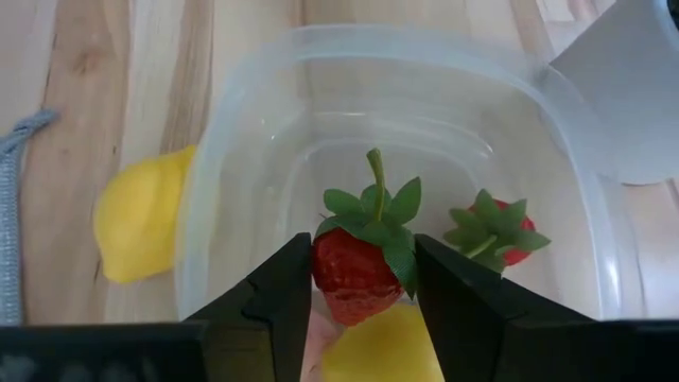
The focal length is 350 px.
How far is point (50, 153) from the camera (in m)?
0.168
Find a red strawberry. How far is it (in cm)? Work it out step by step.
Pixel: (350, 273)
Opposite edges: (315, 234), (412, 240)
Apparent size = sqrt((412 - 315)**2 + (240 - 234)**2) = 97 px
True size ~ 2.8 cm
Depth = focal length * true size / apparent size = 350 * 2.8 / 97 = 10.1 cm
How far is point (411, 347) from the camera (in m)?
0.118
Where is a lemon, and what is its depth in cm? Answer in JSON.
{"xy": [139, 222], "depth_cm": 12.8}
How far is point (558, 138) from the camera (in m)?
0.159
